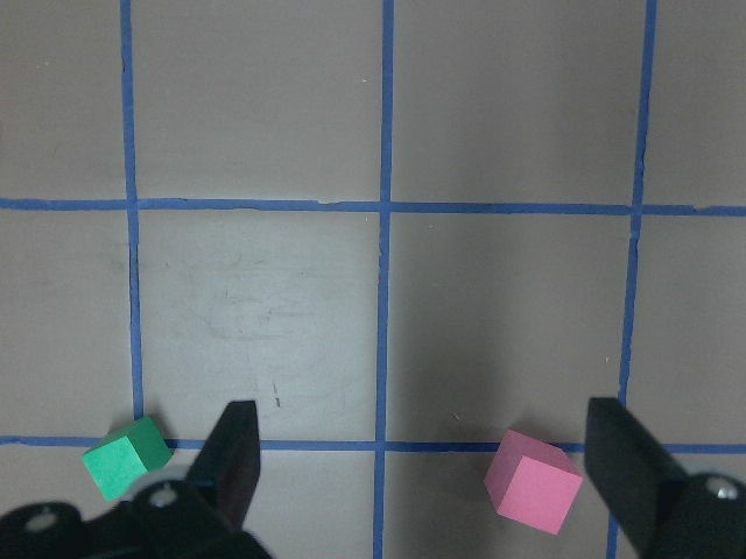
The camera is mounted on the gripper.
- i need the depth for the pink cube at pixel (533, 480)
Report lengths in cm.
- Looks like 48.0 cm.
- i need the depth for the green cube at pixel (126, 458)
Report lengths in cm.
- Looks like 48.4 cm.
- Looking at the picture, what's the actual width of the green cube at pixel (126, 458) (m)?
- 0.047 m wide.
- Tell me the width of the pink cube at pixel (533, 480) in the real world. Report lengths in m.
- Around 0.081 m, I'd say.
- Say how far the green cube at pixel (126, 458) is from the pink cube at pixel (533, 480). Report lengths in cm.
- Straight line: 36.1 cm.
